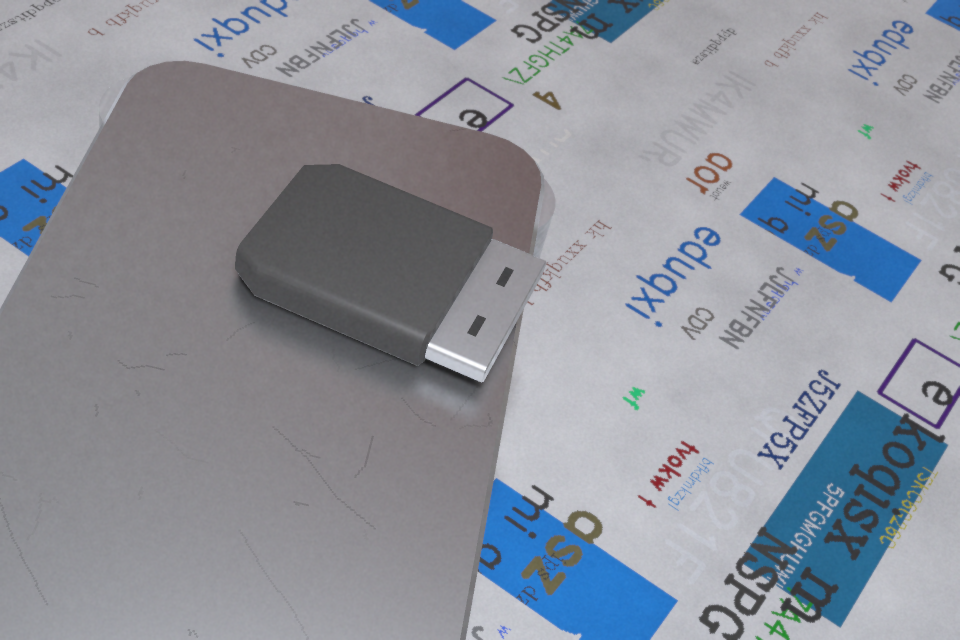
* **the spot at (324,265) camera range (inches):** 10.4
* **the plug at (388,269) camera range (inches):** 10.5
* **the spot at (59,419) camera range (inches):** 9.4
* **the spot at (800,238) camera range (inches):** 22.6
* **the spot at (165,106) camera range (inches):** 11.8
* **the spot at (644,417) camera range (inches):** 19.3
